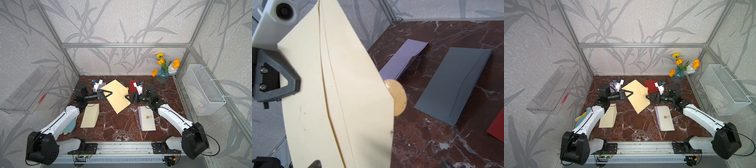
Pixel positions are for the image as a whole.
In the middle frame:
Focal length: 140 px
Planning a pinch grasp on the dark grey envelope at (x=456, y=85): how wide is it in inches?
4.3
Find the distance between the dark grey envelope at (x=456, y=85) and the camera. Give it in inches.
14.2
